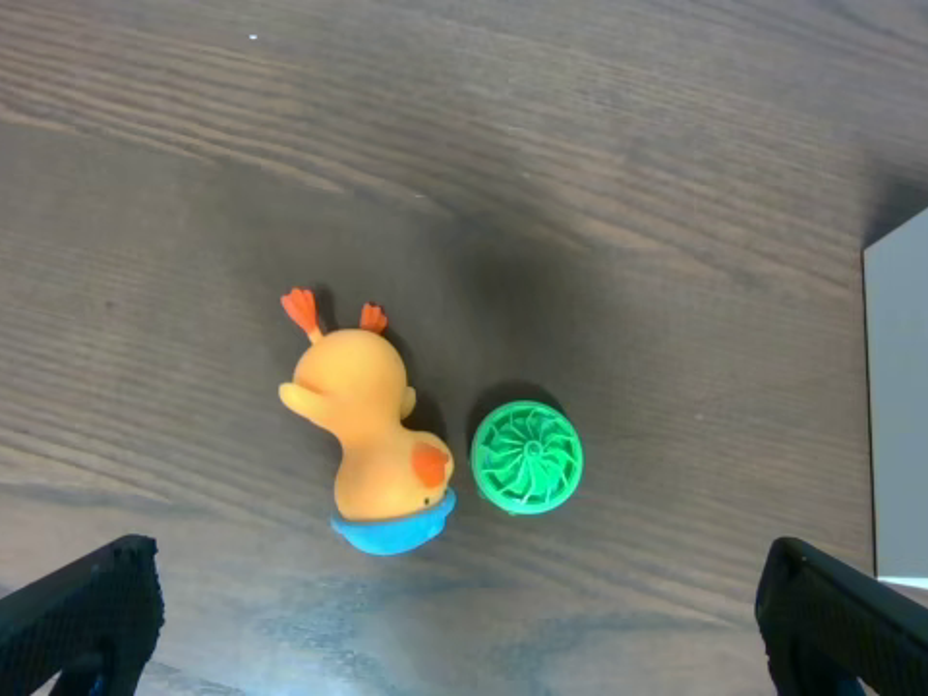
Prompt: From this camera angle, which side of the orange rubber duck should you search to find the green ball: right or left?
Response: right

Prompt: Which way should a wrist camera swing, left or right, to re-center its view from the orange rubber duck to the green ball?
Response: right

